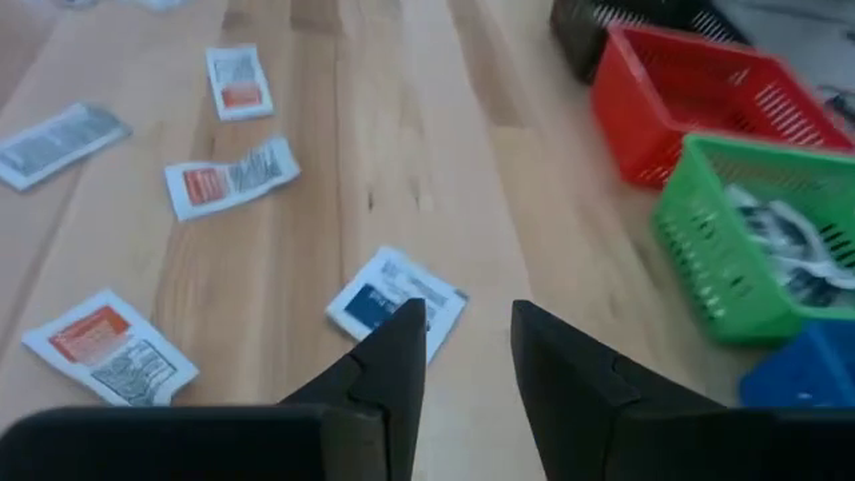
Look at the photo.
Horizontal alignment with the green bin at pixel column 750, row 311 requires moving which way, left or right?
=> Right, that's it.
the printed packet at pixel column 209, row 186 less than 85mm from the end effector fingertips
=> nope
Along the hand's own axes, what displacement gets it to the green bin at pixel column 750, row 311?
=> You'd move 0.14m right, 0.04m down and 0.08m forward.
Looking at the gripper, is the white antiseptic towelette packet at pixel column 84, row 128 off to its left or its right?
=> Left, as far as I can tell.
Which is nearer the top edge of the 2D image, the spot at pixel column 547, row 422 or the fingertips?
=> The fingertips are closer to the top edge than the spot at pixel column 547, row 422.
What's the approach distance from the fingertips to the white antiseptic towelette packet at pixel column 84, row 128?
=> Something like 0.13m.
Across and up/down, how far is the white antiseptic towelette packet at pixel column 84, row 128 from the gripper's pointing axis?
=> The gripper should go 0.19m left and 0.03m up.
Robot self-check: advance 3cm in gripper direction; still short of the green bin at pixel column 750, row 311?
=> yep
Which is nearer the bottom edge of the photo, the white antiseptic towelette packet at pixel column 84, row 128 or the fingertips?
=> The fingertips are closer to the bottom edge than the white antiseptic towelette packet at pixel column 84, row 128.
